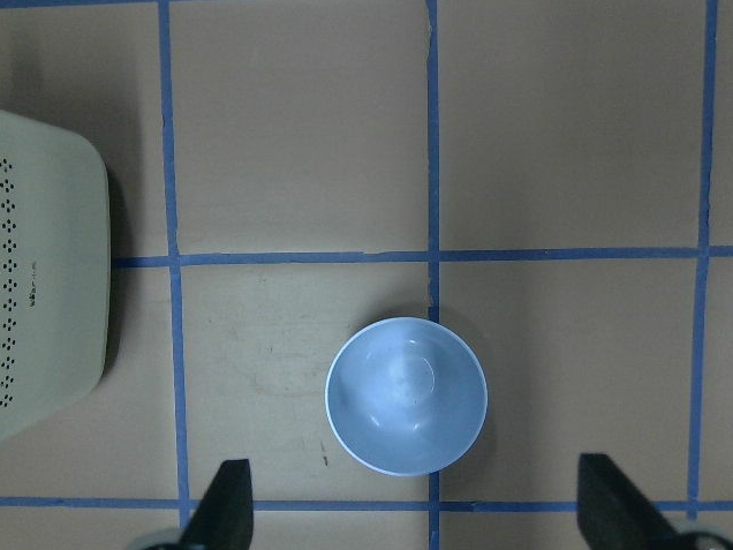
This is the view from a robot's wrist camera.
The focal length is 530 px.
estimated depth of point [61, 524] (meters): 0.524
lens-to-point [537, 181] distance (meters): 0.479
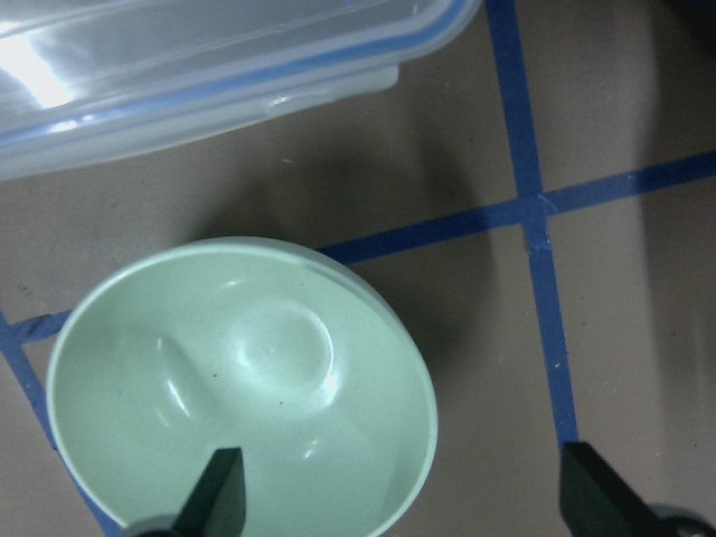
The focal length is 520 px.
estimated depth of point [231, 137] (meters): 0.202
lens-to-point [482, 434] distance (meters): 0.247
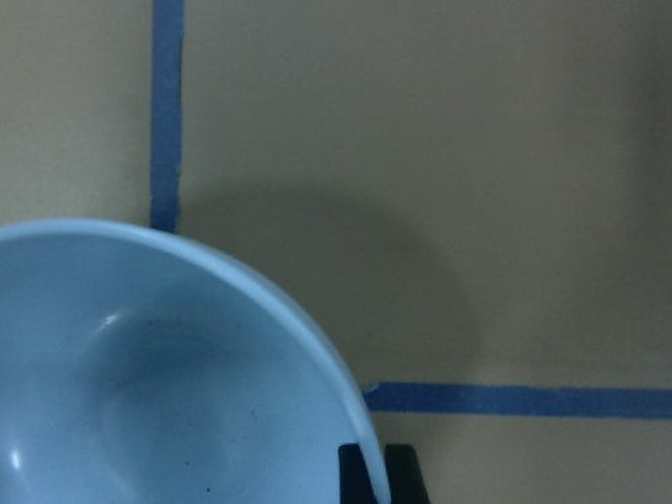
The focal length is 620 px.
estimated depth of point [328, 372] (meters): 0.155
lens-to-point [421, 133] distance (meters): 0.201
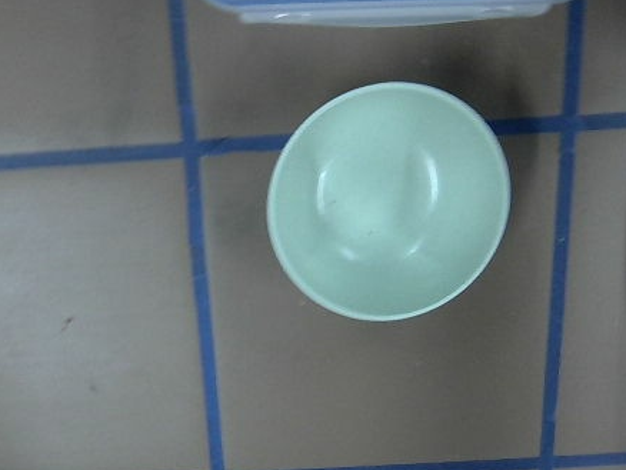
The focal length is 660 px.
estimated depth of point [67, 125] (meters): 0.418
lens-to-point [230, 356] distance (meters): 0.458
